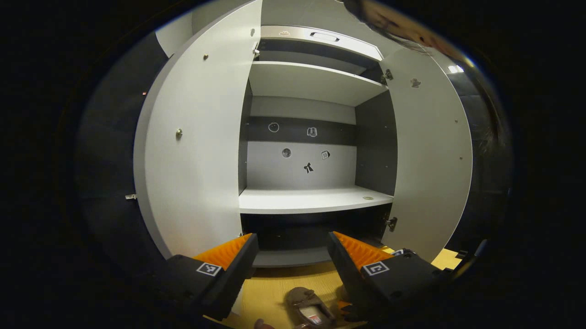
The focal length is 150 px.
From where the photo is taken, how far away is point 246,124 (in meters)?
0.52

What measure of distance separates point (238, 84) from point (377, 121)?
511mm

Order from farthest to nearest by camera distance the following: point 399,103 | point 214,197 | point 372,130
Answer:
1. point 372,130
2. point 399,103
3. point 214,197

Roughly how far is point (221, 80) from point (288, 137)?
459mm

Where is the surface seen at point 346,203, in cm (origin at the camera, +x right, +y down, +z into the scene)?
(15.3, 11.8, 39.1)

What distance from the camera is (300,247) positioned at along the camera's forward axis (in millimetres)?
420

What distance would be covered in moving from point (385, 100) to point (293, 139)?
0.43m

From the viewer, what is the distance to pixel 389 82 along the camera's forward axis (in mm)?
358

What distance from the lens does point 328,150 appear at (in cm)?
63.8

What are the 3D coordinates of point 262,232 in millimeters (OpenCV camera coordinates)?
(-120, 287, 506)

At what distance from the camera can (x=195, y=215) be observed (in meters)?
0.12

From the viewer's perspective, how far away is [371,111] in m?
0.51

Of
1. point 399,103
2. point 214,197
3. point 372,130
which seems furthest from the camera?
point 372,130

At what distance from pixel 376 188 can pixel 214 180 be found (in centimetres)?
55.3

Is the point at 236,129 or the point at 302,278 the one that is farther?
the point at 302,278

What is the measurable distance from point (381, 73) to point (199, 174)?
2.227 feet

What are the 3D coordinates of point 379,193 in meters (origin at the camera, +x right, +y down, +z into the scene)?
(0.323, 0.111, 0.475)

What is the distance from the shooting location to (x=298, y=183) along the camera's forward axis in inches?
24.64

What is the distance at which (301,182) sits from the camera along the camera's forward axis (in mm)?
628

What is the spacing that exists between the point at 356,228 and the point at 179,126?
0.67 meters

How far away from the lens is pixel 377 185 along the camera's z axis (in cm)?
49.9

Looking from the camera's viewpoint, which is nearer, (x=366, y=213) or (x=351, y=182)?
(x=366, y=213)
